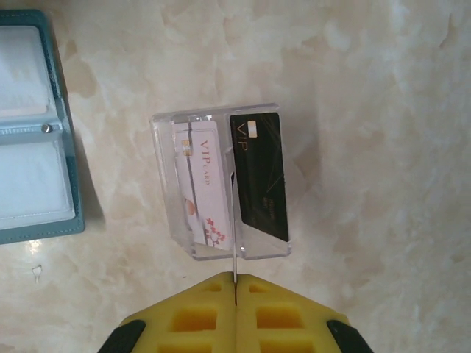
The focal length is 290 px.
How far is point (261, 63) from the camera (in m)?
0.228
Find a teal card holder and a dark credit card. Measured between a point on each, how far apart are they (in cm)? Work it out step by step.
Teal card holder: pixel (40, 189), depth ≈ 20.4 cm
Dark credit card: pixel (255, 132), depth ≈ 19.0 cm
Difference in the image plane ≈ 15.7 cm
Depth difference = 20.4 − 19.0 = 1.4 cm
Straight-line distance = √(difference in the image plane² + depth difference²) = √(15.7² + 1.4²) = 15.8 cm
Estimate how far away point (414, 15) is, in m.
0.241
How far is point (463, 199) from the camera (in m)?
0.292
